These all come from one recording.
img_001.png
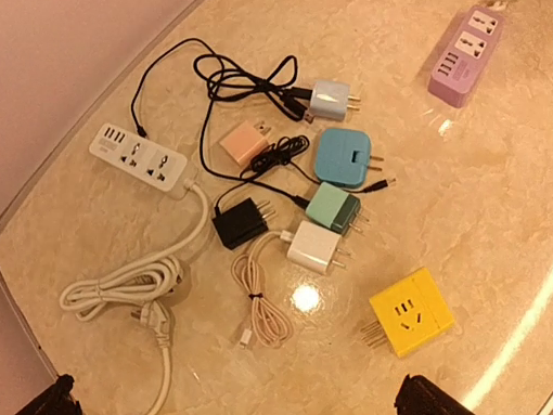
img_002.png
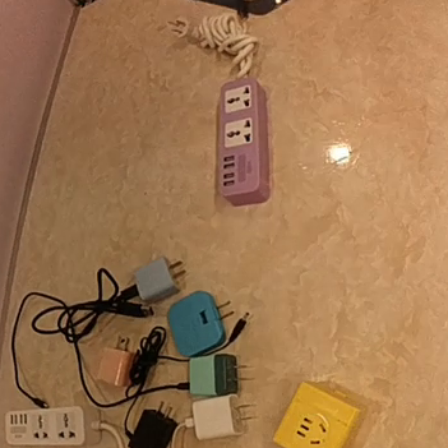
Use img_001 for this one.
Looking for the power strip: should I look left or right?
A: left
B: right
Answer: A: left
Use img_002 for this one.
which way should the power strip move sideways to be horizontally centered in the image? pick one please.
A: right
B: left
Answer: A: right
